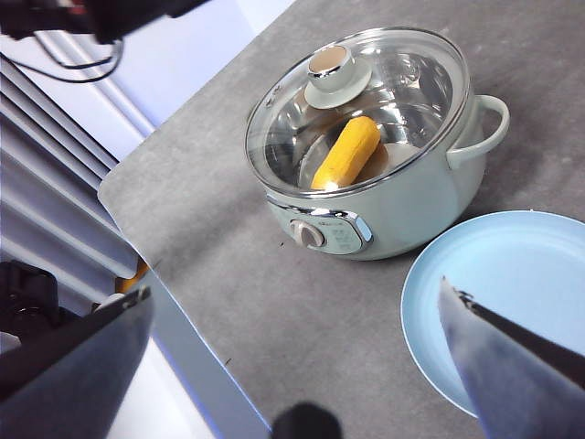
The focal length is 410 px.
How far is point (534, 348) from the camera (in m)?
0.09
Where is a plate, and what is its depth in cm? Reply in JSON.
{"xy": [518, 260], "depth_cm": 39.3}
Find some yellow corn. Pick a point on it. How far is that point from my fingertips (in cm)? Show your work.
Where the fingertips would meet: pixel (299, 297), depth ≈ 13.4 cm
Yellow corn: pixel (356, 144), depth ≈ 46.8 cm
Ahead = object depth - fingertip depth = 46.8 - 13.4 = 33.4 cm
Right of the fingertips ≈ 6.5 cm
Down from the fingertips ≈ -11.0 cm
Straight-line distance = √(ahead² + right² + down²) = √(33.4² + 6.5² + (-11.0)²) = 35.8 cm
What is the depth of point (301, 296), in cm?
47.8
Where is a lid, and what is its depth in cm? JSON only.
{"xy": [398, 77], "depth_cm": 47.0}
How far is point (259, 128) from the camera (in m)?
0.48
